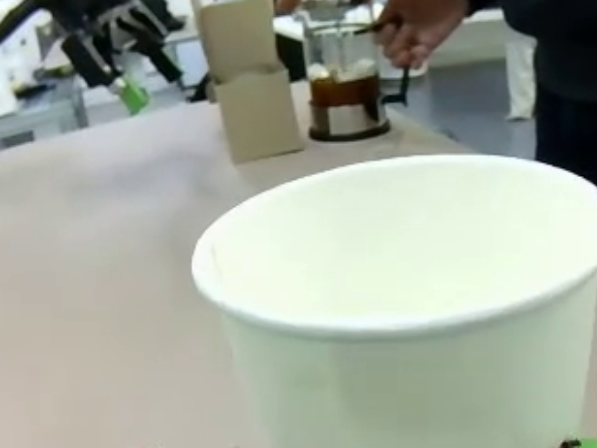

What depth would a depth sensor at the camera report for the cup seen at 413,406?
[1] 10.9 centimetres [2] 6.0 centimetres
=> 1
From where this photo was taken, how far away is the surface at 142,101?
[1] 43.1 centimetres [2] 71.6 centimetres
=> 2
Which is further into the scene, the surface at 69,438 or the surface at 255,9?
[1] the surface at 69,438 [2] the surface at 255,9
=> 2
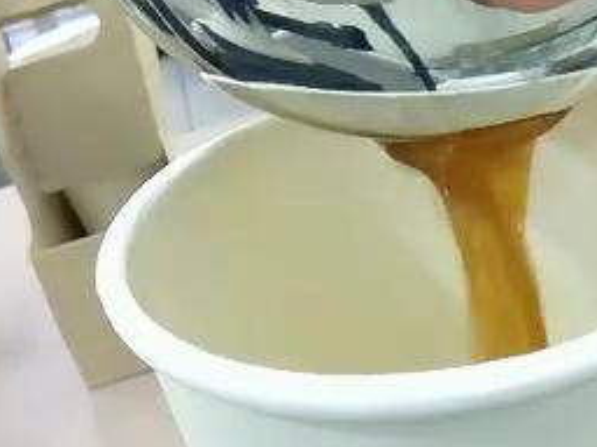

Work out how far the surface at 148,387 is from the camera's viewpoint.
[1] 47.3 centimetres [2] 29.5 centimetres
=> 1
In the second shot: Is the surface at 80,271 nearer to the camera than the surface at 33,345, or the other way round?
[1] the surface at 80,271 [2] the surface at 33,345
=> 1
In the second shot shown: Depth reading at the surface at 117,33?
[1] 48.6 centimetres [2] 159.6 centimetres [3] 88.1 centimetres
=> 1
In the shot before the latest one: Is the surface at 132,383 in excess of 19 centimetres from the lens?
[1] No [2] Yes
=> 2
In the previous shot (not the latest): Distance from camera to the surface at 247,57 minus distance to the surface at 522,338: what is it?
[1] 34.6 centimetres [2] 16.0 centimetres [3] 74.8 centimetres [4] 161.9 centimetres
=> 3
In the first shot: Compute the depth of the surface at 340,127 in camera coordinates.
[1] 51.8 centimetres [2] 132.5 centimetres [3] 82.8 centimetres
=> 3
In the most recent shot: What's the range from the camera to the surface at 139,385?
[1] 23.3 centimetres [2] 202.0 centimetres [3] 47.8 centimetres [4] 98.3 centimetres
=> 3
